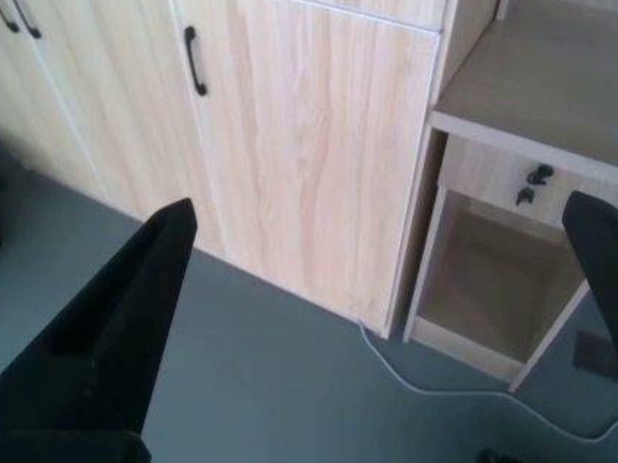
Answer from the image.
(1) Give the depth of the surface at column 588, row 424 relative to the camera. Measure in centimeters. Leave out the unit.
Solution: 102.4
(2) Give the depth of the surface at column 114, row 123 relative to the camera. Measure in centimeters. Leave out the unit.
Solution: 107.5
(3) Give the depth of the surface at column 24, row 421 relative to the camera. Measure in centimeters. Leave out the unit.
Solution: 7.2
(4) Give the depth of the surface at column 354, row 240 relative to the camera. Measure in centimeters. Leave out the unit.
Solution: 94.1
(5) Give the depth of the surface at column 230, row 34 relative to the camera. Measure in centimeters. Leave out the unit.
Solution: 75.0
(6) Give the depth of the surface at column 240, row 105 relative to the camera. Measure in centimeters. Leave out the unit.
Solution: 84.5
